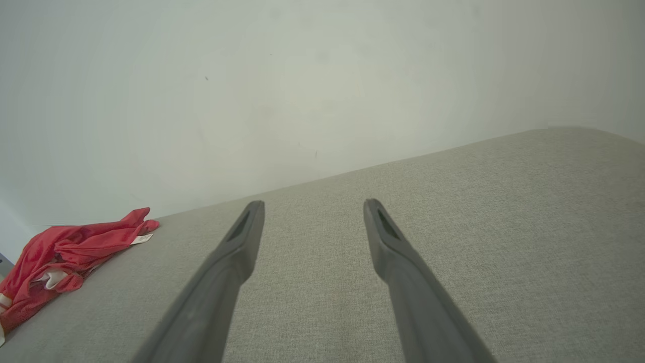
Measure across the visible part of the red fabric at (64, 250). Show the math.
Real span ≈ 10.8 cm
Opposite edges: (50, 227), (83, 280)
Span in the image = √((83 − 50)² + (280 − 227)²) = 62 px
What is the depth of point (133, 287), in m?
0.34
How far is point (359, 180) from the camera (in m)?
0.41
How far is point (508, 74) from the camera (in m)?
0.48
